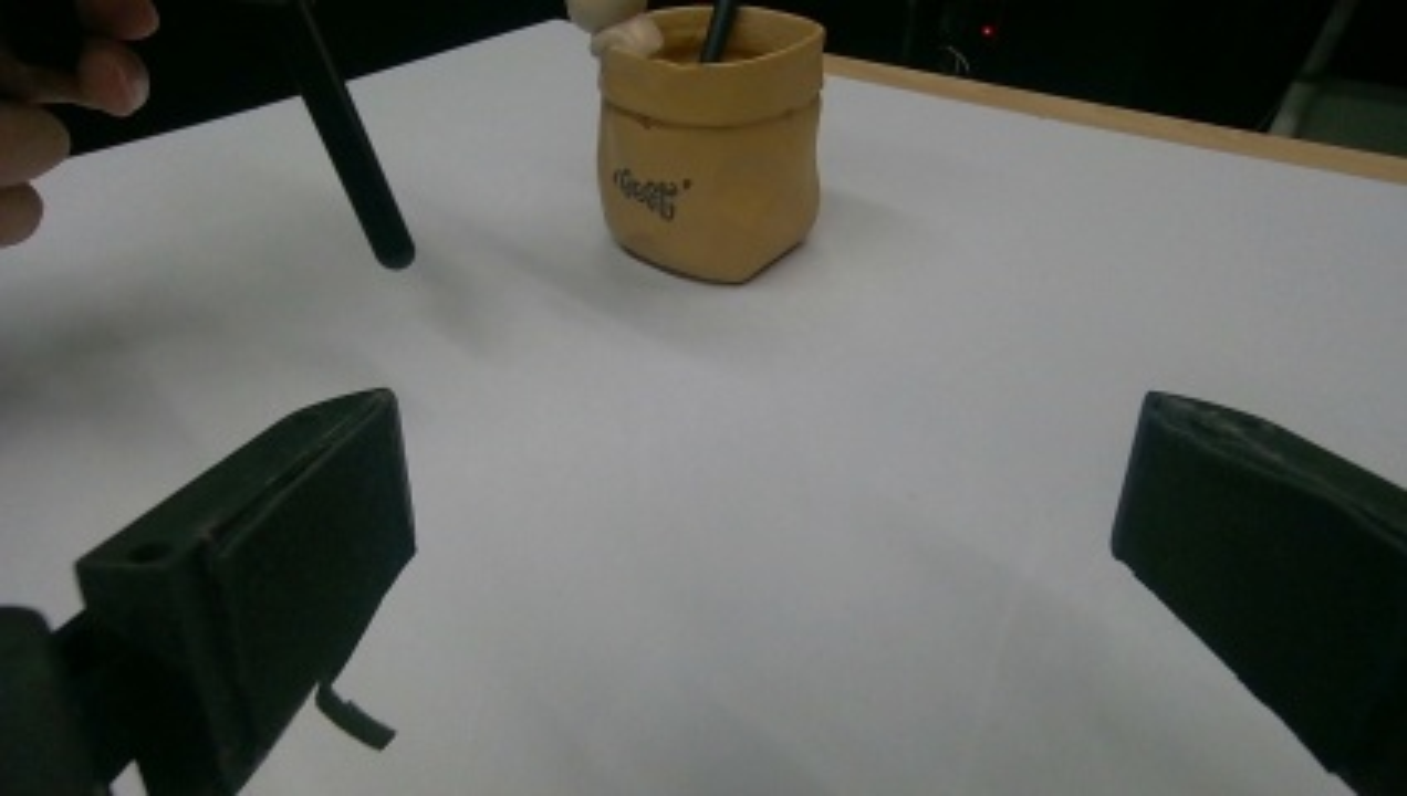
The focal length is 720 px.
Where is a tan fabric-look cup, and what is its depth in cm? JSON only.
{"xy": [705, 144], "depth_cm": 22.9}
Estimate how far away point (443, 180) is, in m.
0.35
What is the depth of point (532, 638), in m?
0.16
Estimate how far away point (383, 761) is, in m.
0.14
